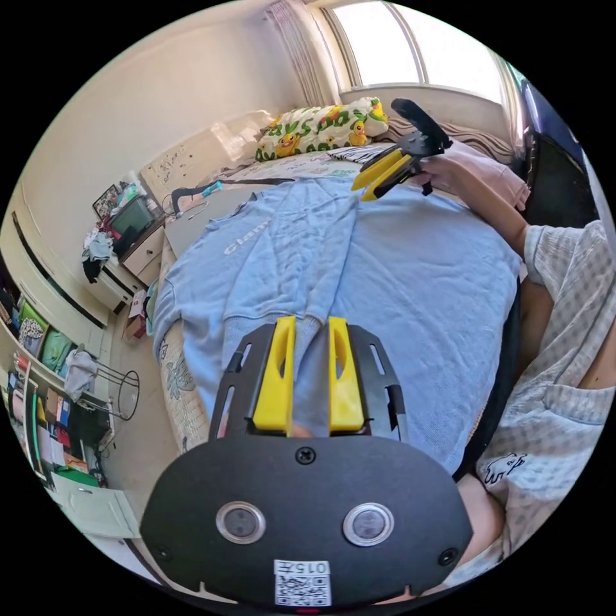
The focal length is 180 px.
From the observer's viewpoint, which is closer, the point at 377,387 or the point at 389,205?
the point at 377,387

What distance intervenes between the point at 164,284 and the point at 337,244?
0.441 metres

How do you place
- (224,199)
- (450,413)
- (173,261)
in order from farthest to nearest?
1. (224,199)
2. (173,261)
3. (450,413)

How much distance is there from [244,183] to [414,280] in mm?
1032

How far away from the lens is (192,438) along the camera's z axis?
15.4 centimetres

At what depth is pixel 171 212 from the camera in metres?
1.036

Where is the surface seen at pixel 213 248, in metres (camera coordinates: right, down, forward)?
(-0.229, -0.154, 0.375)

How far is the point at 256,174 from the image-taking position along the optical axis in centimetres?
89.6

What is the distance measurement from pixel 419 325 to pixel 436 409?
0.267 feet

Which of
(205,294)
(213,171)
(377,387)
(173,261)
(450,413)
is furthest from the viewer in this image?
(213,171)

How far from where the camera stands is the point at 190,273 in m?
0.340

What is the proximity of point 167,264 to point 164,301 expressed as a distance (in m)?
0.308

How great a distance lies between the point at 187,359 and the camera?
198 mm

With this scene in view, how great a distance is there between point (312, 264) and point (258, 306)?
9.2cm

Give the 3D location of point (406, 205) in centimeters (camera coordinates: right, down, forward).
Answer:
(19.1, -21.2, 28.6)

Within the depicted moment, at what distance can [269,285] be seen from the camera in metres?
0.222

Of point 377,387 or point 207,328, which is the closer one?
point 377,387

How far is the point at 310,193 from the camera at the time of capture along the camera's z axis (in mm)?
400

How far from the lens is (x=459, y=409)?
105 mm

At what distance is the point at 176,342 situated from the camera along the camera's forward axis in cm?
25.1

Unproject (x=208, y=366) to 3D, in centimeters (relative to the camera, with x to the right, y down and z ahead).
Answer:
(-12.2, 6.3, 19.0)

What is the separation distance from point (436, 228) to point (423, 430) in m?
0.288

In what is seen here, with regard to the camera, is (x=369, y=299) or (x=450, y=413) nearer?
(x=450, y=413)
